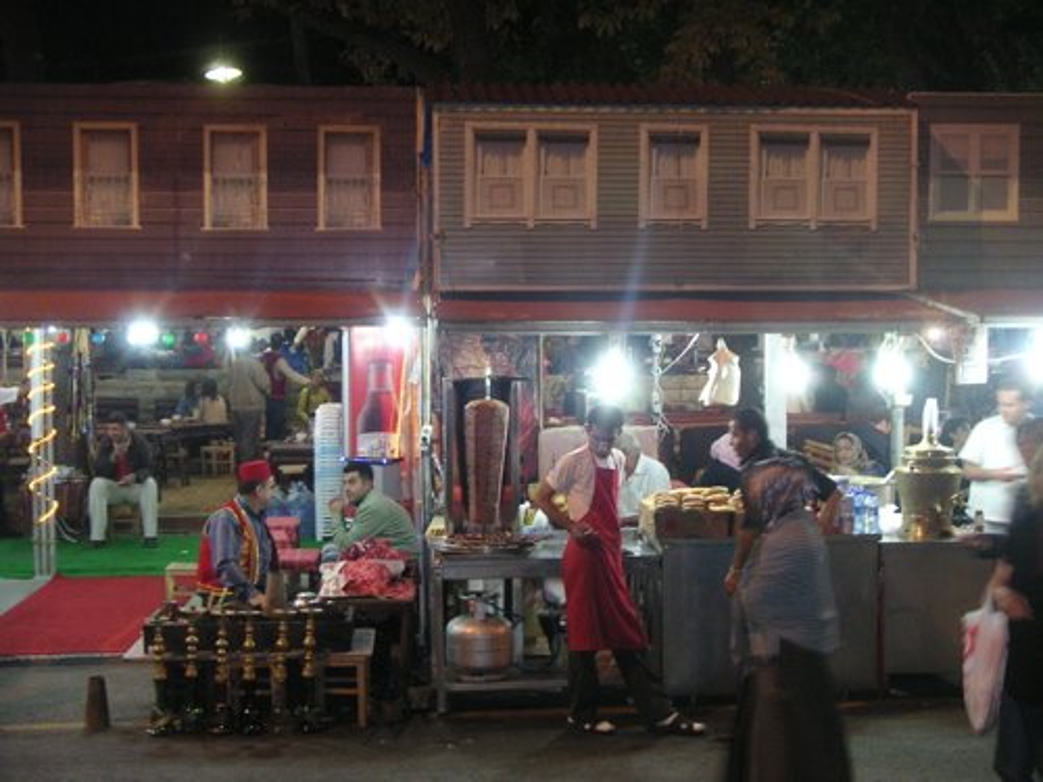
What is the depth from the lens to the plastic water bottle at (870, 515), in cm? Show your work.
Opposite edges: (868, 490), (869, 534)
Physical size across the line of sight: about 33.2 cm
Size in the image = sqrt((869 - 868)^2 + (534 - 490)^2) = 44 px
Focal length: about 1440 px
Depth = focal length * physical size / size in the image = 1440 * 33.2 / 44 = 1086.5 cm
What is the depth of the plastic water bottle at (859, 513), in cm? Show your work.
Opposite edges: (857, 487), (858, 534)
Physical size across the line of sight: about 35.3 cm
Size in the image = sqrt((858 - 857)^2 + (534 - 487)^2) = 47 px
Depth = focal length * physical size / size in the image = 1440 * 35.3 / 47 = 1081.5 cm
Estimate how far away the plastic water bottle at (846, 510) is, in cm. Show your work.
Opposite edges: (846, 491), (845, 534)
Physical size across the line of sight: about 31.6 cm
Size in the image = sqrt((846 - 845)^2 + (534 - 491)^2) = 43 px
Depth = focal length * physical size / size in the image = 1440 * 31.6 / 43 = 1058.2 cm
